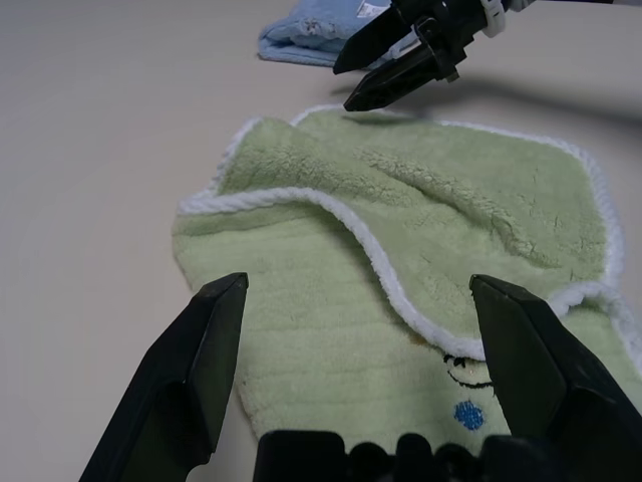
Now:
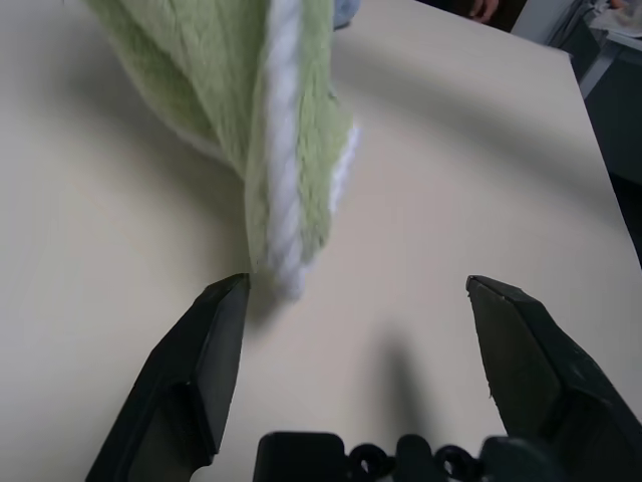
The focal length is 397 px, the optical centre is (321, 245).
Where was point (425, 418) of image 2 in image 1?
hidden
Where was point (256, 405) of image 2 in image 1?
[363, 412]
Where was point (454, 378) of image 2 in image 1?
hidden
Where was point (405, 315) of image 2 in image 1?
hidden
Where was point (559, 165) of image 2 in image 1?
out of view
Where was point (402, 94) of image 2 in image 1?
[488, 93]
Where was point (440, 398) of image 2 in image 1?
hidden
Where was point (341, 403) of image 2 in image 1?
[437, 411]
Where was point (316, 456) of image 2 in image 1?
on the gripper
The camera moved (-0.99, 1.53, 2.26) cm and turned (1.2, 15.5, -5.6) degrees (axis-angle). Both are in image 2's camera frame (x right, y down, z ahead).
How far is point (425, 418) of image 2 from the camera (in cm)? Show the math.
Match in image 1: hidden, so can't triangulate
Depth ≈ 12.5 cm
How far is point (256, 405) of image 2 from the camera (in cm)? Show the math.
Match in image 1: (363, 412)
Lens distortion: small
Corrected for the turn = (363, 412) rotated by (-1.2, -15.5, 5.6) degrees = (237, 422)
Shift in x = 237 - 256 = -19 px
Pixels from centre = 237 - 321 = -84 px
Depth = (focal length * move right - pixels from centre * move ahead) / shift = (397 * (-0.99) - (-84) * 2.26) / (-19) = (-393.03 - (-189.84)) / (-19) = -203.19 / (-19) = 10.7 cm
